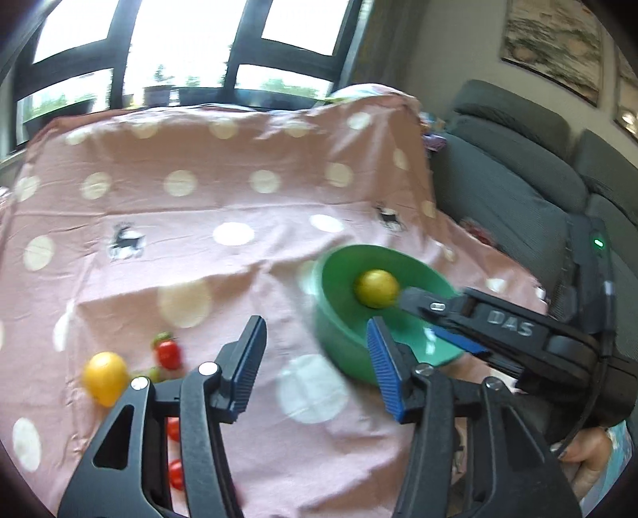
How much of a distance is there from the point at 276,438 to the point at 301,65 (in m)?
1.49

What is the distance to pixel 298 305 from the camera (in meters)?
0.30

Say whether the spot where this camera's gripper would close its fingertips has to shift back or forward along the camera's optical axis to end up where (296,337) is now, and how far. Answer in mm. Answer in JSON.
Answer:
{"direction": "forward", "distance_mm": 118}

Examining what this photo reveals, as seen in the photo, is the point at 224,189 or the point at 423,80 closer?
the point at 224,189

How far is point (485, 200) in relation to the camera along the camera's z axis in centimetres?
62.9

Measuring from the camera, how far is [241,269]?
1.006 feet

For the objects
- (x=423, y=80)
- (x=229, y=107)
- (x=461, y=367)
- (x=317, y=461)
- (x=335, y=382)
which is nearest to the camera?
(x=317, y=461)

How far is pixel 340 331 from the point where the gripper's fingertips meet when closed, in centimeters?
8.1

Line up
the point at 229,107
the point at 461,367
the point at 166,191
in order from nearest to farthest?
the point at 461,367, the point at 166,191, the point at 229,107

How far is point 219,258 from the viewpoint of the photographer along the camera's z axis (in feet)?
1.17

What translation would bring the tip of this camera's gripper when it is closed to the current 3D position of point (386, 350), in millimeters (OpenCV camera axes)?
(27, 1, -40)

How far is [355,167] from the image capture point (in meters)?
0.62

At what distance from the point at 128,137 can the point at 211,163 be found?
0.23m

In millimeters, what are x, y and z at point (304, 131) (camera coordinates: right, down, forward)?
(-43, -353, 600)

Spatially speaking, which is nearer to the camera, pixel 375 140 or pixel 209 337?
pixel 209 337

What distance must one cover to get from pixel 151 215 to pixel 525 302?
2.888 feet

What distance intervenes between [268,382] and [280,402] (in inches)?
0.95

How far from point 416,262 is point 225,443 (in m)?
0.33

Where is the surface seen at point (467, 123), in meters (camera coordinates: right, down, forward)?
(0.622, -0.580, 0.776)

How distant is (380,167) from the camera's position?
0.62 meters

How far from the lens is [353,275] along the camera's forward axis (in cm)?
33.8

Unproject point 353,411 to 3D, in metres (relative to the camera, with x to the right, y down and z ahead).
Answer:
(0.030, 0.135, 0.189)

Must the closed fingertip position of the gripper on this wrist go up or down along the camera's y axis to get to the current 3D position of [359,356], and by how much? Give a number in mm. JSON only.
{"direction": "down", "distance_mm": 49}

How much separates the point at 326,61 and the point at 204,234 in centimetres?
129.6

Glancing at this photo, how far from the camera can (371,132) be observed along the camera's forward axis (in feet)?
2.02

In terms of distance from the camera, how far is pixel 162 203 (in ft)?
1.31
